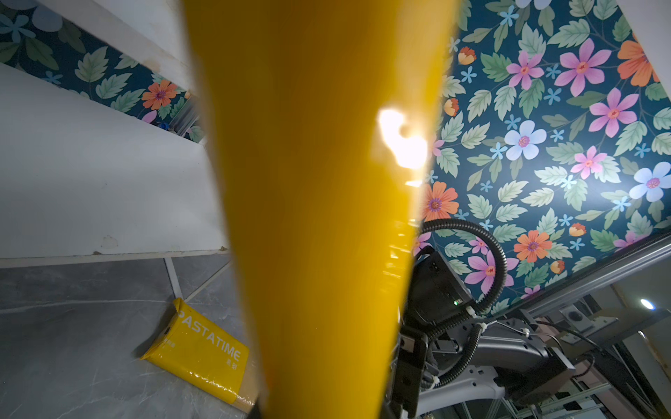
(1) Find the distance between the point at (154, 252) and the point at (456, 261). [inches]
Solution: 28.4
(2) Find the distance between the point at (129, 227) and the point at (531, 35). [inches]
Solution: 31.6
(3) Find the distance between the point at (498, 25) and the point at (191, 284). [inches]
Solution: 32.2
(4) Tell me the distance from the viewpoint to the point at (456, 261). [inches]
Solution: 26.8
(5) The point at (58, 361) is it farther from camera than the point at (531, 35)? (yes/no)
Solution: No.
